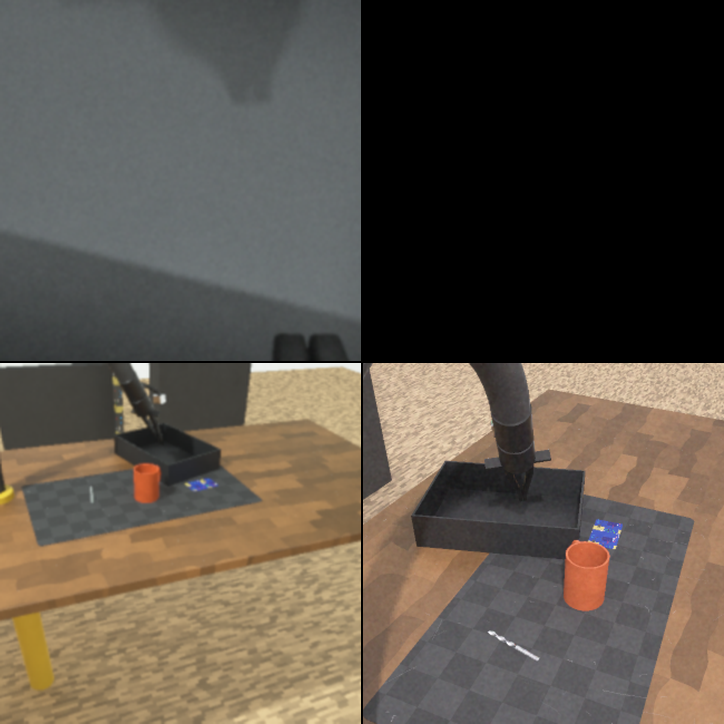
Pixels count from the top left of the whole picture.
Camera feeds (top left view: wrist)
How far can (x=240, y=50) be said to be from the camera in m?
0.200

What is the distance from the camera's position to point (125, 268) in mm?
191

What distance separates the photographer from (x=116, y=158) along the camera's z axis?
19.4 centimetres

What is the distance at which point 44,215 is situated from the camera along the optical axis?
19.1 centimetres

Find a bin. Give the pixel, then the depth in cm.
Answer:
[200, 173], 19.5 cm
